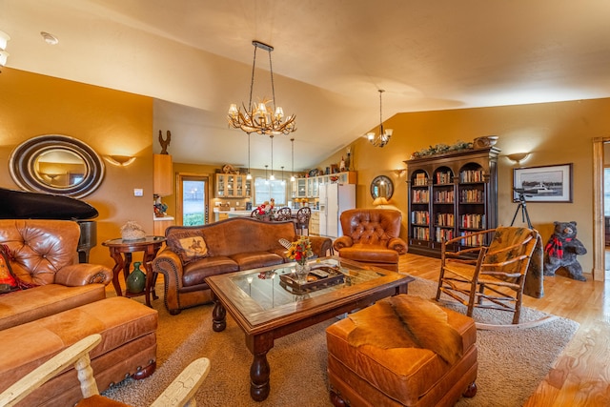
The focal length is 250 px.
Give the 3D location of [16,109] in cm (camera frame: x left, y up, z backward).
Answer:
(385, 126, -335)

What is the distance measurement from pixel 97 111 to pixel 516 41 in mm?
5291

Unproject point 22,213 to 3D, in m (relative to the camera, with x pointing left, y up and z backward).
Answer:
(2.94, -0.10, -2.61)

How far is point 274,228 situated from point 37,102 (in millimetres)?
3702

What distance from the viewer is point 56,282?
2100 mm

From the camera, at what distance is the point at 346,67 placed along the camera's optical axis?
3.35 metres

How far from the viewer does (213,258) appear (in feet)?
9.78

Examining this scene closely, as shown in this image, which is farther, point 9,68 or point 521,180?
point 521,180

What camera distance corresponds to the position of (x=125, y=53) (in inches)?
129

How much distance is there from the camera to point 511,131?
4.29 metres

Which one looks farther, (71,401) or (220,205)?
(220,205)

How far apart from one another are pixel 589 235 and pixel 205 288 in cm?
527

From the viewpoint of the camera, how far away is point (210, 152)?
672 cm

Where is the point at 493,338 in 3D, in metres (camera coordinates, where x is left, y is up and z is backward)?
(-1.55, -1.12, -2.07)

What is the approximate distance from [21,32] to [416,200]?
21.4 feet

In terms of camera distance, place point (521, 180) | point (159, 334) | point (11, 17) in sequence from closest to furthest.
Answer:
point (159, 334)
point (11, 17)
point (521, 180)

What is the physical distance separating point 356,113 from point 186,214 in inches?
211

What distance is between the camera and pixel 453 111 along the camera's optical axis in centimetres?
502

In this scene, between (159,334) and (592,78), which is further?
(592,78)

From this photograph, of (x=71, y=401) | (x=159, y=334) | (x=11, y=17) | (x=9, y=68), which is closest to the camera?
(x=71, y=401)

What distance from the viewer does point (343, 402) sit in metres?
1.37

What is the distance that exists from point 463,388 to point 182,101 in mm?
5253

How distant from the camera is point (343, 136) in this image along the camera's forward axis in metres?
6.94
